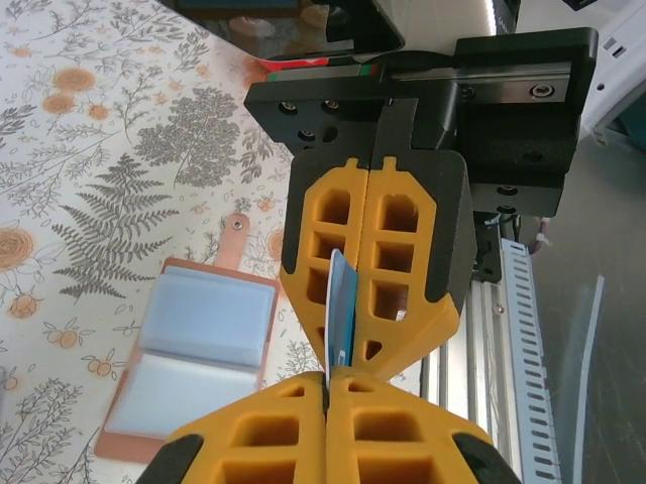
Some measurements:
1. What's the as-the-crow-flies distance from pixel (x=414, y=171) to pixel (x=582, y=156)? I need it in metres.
I'd say 0.648 metres.
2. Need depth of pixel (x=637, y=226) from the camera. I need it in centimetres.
Depth: 55.5 centimetres.
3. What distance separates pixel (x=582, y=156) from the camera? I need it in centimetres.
61.4 centimetres or so.
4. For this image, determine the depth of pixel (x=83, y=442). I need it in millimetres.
I'd estimate 270 millimetres.
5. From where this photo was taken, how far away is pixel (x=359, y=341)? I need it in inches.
Roughly 4.4 inches from the viewpoint.
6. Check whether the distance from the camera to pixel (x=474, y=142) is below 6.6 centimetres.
no
